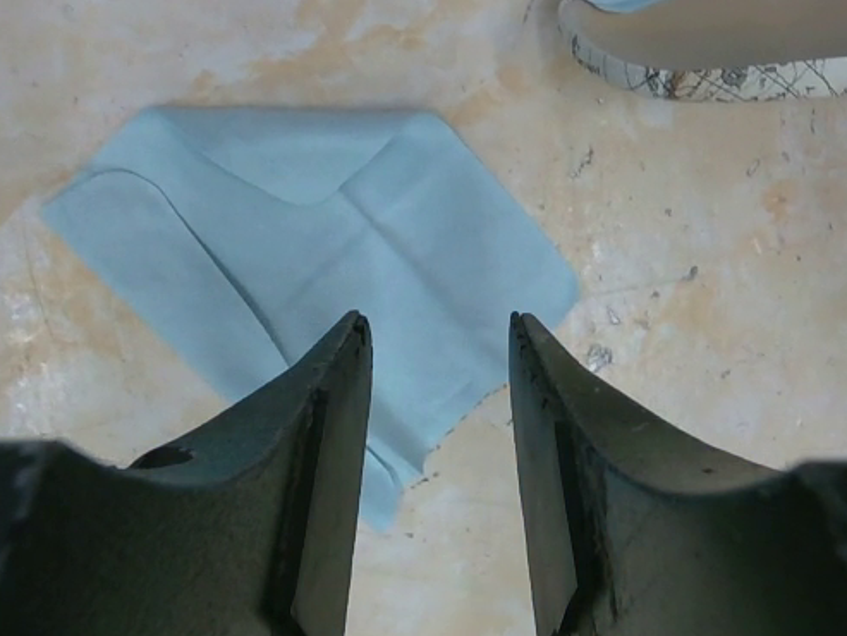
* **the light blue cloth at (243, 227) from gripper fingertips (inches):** 3.2
